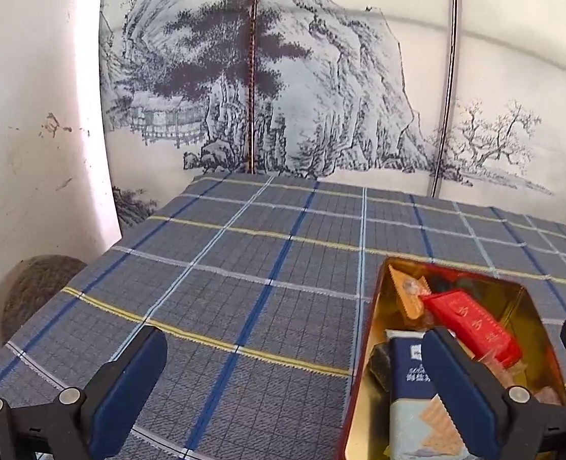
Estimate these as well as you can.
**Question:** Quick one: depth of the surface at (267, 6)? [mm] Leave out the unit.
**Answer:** 622

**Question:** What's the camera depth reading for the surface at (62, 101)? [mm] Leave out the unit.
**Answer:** 717

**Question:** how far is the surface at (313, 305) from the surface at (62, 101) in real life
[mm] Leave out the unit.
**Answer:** 933

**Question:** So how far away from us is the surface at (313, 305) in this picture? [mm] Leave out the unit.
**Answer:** 326

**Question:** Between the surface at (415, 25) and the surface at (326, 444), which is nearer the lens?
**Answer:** surface at (326, 444)

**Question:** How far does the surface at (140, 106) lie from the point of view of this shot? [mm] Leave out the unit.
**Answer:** 785

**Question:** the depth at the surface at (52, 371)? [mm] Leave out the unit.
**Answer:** 211

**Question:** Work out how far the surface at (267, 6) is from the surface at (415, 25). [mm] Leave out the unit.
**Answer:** 361

